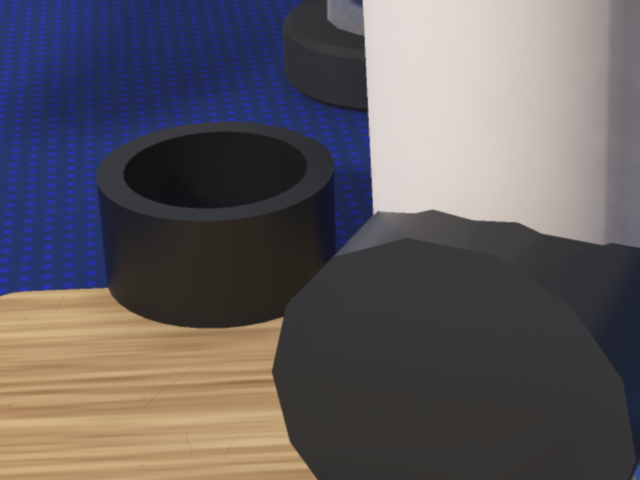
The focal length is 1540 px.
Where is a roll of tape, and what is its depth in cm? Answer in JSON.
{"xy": [215, 245], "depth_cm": 59.9}
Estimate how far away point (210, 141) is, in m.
0.673
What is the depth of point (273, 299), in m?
0.617
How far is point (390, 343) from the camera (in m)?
0.325
